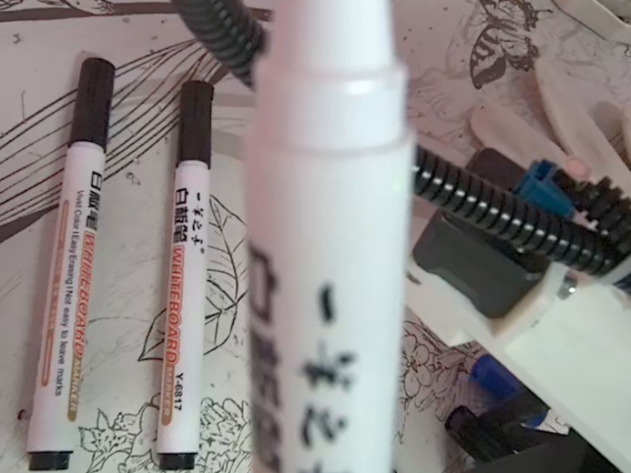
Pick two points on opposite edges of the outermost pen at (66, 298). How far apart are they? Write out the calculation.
True span ≈ 13.7 cm
Endpoints: (49, 470), (90, 57)
Span in the image = √((90 − 49)² + (470 − 57)²) = 415 px
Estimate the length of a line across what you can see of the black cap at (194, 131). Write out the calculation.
True span ≈ 3.2 cm
Endpoints: (193, 160), (196, 80)
Span in the image = √((196 − 193)² + (160 − 80)²) = 80 px
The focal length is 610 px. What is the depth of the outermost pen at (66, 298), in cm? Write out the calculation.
Distance = focal length × true span / span in the image = 610 × 13.7 / 415 = 20.1 cm
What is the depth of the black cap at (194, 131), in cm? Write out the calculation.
Distance = focal length × true span / span in the image = 610 × 3.2 / 80 = 24.4 cm
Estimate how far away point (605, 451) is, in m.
0.163
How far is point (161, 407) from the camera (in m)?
0.210
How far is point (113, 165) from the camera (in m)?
0.239
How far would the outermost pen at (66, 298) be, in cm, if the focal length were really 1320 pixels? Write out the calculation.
Distance = focal length × true span / span in the image = 1320 × 13.7 / 415 = 43.6 cm
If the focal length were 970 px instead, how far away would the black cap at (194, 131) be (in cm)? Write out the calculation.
Distance = focal length × true span / span in the image = 970 × 3.2 / 80 = 38.8 cm
